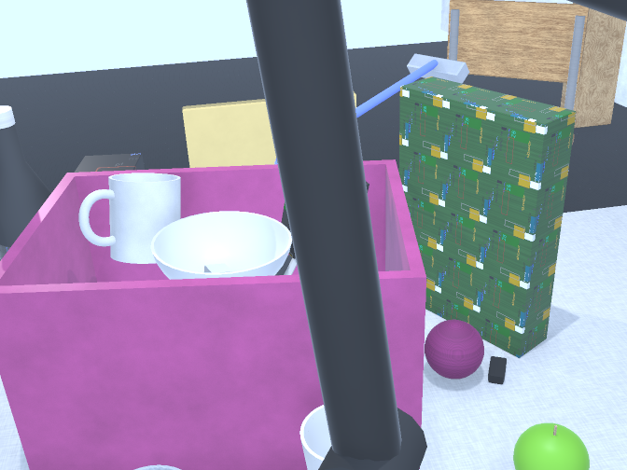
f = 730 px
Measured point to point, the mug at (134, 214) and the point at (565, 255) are 63cm apart.
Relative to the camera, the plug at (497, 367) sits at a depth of 82cm.
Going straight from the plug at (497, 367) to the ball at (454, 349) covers 7cm.
